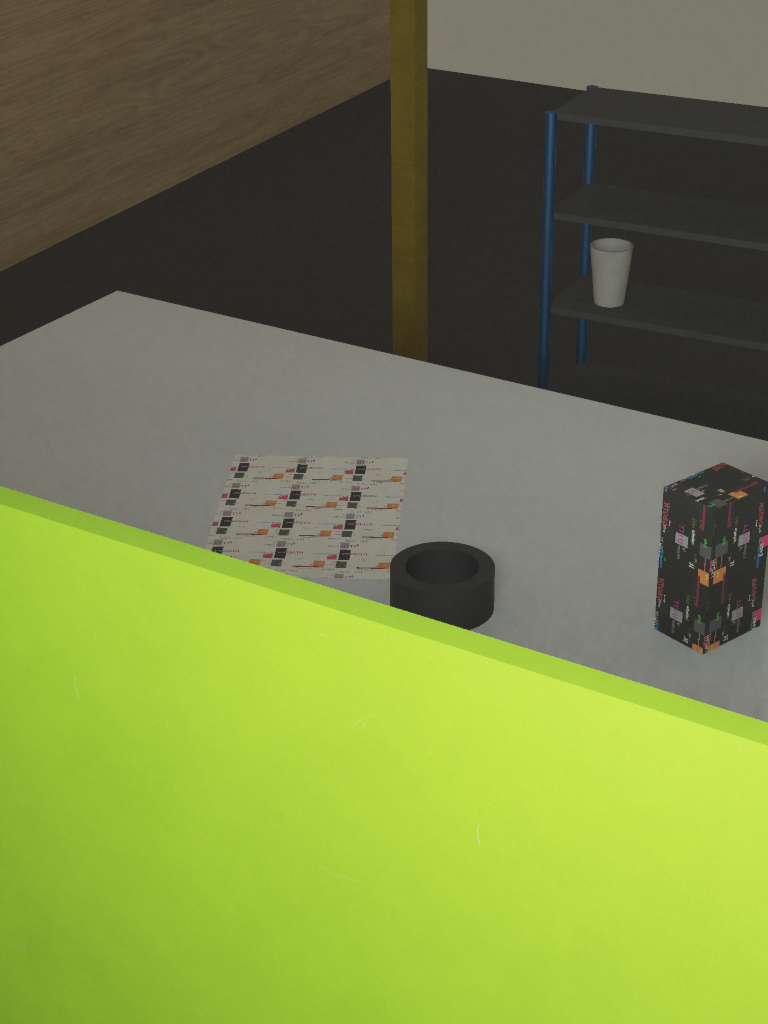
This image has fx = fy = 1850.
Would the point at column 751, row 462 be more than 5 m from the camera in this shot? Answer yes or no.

no

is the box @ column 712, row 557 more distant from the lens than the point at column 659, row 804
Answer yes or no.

yes

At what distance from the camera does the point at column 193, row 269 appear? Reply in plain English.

The depth is 4.89 m.

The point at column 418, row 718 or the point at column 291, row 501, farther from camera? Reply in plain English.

Farther: the point at column 291, row 501

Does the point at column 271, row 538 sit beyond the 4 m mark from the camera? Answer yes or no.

no

